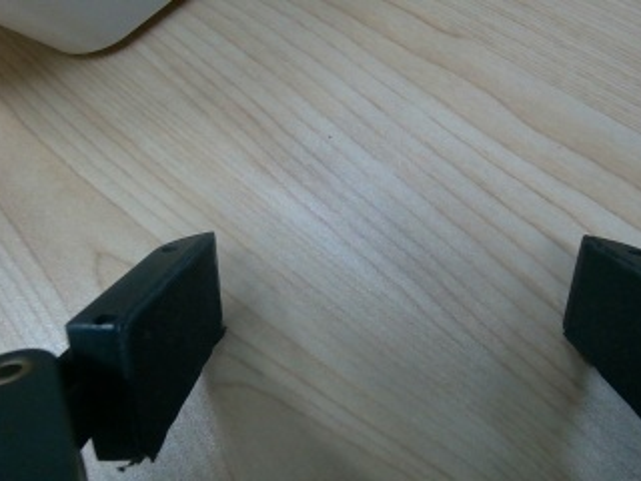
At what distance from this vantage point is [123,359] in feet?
0.200

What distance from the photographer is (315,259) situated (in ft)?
0.358

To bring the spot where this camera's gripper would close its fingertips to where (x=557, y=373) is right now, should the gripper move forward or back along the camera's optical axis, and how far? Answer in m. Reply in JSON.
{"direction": "back", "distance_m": 0.019}

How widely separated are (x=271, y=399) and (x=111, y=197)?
7.1 cm

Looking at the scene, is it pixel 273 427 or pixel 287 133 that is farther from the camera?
pixel 287 133

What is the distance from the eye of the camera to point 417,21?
0.148 metres

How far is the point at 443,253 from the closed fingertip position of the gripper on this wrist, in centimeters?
1.5

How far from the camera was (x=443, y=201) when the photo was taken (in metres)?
0.114

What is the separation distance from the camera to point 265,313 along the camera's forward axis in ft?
0.340

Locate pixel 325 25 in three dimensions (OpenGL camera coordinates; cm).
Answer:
(0.2, 7.4, -15.0)

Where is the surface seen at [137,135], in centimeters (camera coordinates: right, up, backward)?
(-5.4, 3.1, -13.2)

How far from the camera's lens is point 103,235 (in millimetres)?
116

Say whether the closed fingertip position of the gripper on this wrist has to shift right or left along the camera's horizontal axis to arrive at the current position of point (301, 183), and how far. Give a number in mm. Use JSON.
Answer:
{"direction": "left", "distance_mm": 22}

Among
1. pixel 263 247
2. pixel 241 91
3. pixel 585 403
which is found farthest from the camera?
pixel 241 91

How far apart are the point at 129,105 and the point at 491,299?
0.119 meters

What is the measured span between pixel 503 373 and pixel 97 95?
141 mm

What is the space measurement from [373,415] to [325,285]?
0.031 meters

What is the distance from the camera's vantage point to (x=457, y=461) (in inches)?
3.39

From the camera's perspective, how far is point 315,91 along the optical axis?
135 millimetres

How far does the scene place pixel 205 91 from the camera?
0.138 m

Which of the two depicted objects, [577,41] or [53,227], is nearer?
[53,227]

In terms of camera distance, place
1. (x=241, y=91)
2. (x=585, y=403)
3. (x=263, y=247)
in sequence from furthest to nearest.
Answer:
(x=241, y=91)
(x=263, y=247)
(x=585, y=403)

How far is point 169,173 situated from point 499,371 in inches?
3.91

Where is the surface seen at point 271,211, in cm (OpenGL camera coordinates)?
(-1.3, 0.8, -11.6)

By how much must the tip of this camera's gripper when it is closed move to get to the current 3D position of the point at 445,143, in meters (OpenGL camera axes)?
(0.020, 0.034, -0.011)

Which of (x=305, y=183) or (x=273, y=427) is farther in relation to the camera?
(x=305, y=183)
